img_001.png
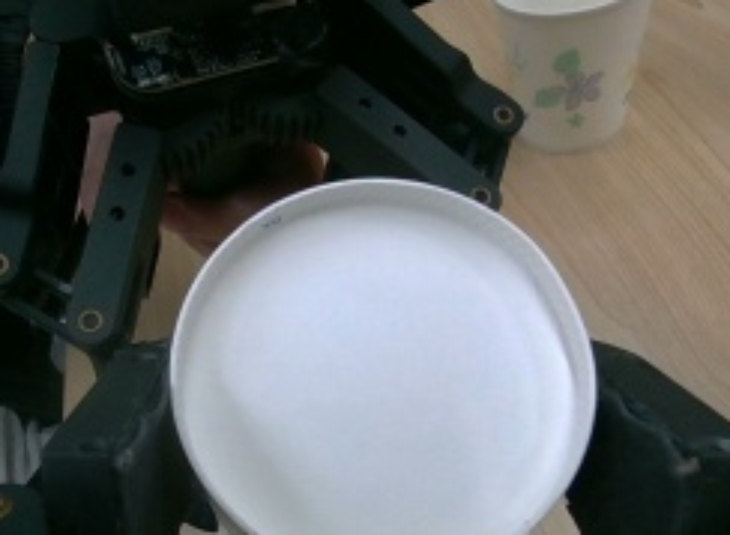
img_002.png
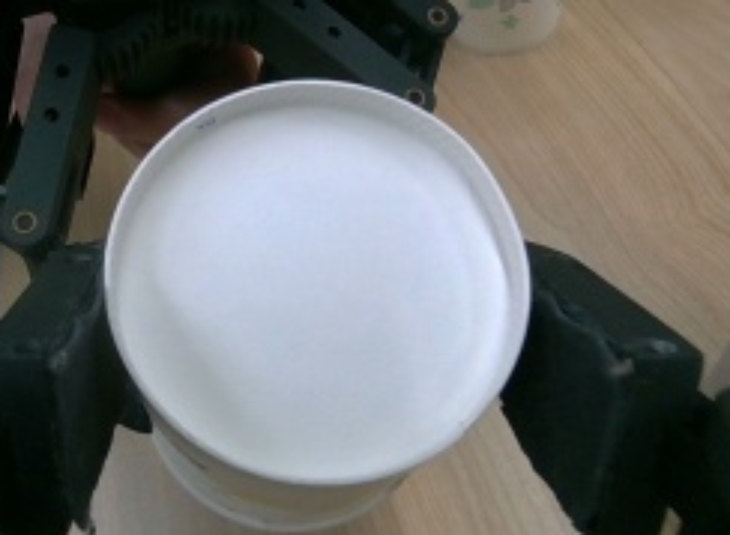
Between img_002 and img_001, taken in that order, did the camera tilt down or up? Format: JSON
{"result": "up"}
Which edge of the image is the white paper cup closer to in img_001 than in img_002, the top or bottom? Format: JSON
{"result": "bottom"}
